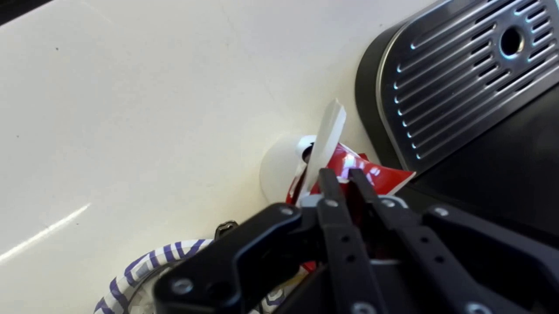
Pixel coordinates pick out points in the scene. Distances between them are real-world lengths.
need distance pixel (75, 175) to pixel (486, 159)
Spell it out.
thirty-four centimetres
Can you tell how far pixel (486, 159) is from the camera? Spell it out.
twenty-nine centimetres
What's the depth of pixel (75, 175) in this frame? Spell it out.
twenty-four centimetres
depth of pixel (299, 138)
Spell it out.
twenty-six centimetres
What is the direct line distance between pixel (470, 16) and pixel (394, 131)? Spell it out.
eleven centimetres
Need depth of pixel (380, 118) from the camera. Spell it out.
twenty-six centimetres
